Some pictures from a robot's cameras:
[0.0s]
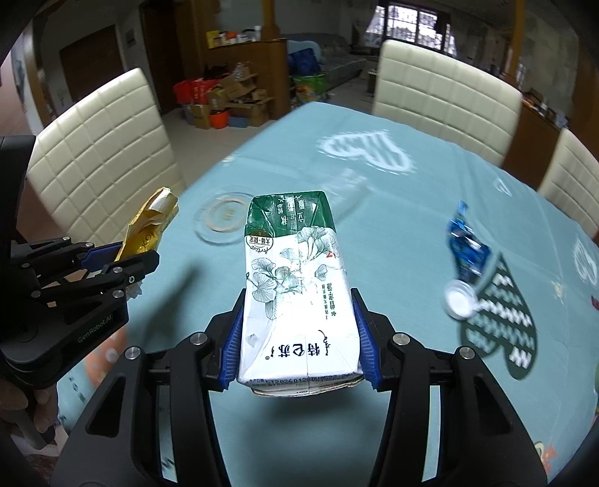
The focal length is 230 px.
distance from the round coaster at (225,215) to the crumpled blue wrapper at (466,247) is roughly 29.3 centimeters
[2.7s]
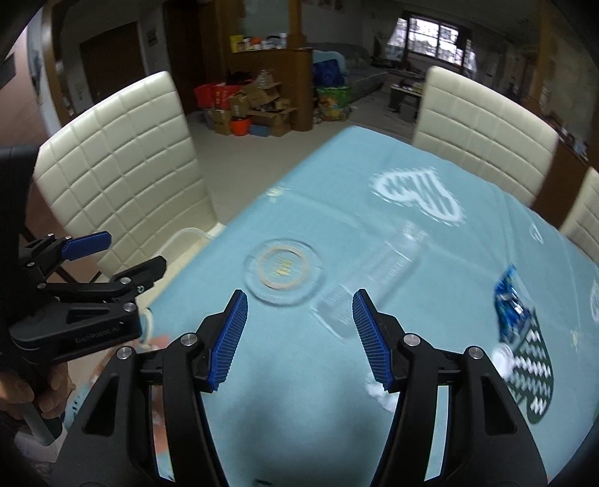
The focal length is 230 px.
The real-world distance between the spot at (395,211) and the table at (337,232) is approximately 10.0 centimeters.
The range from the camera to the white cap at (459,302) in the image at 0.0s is 19.5 centimeters.
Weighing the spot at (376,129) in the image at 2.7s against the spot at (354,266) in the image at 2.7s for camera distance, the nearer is the spot at (354,266) in the image at 2.7s.
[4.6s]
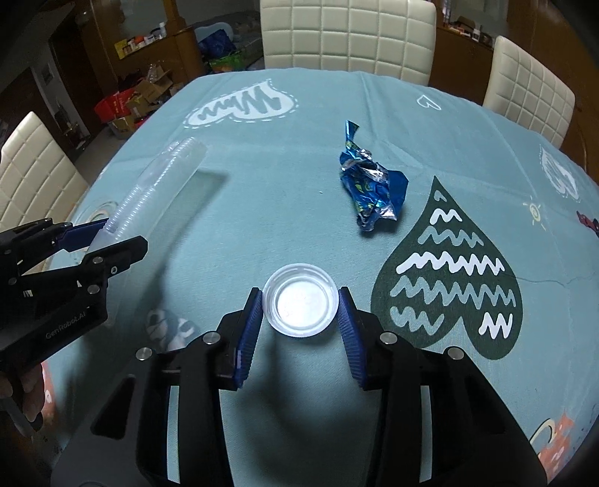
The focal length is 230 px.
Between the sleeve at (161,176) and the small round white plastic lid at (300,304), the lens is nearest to the small round white plastic lid.
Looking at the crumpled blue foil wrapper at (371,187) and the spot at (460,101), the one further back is the spot at (460,101).
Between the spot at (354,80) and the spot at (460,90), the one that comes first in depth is the spot at (354,80).
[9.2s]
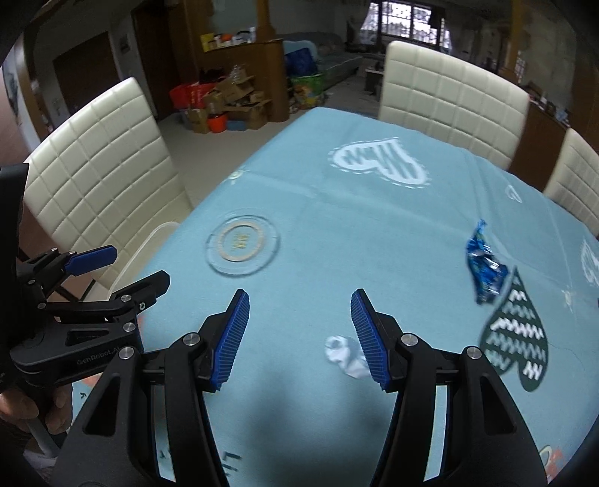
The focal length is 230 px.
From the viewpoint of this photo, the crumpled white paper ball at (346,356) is 18.3 centimeters away.
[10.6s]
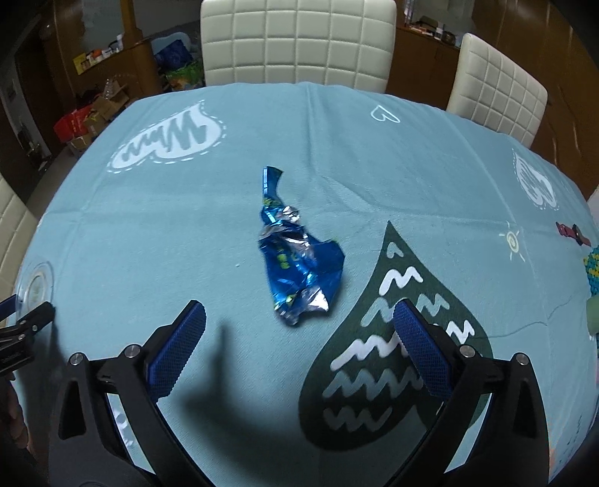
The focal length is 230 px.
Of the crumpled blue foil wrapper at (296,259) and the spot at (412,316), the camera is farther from the crumpled blue foil wrapper at (296,259).
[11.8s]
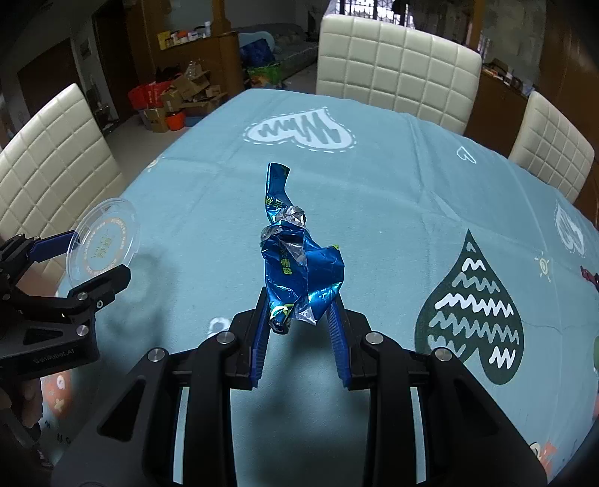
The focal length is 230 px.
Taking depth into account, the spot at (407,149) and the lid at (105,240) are 38.9 centimeters apart.
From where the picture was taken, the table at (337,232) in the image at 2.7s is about 28.9 centimeters away.
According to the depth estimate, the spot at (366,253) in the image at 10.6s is 16.0 centimeters from the camera.
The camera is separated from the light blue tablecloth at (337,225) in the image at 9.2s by 27.2 centimeters.
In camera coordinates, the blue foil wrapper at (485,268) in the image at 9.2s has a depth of 19.9 centimeters.
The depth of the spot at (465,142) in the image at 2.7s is 43.4 centimeters.
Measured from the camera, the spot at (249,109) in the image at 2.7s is 197.9 centimeters away.
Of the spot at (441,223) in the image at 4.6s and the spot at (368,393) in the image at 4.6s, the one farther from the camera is the spot at (441,223) in the image at 4.6s.
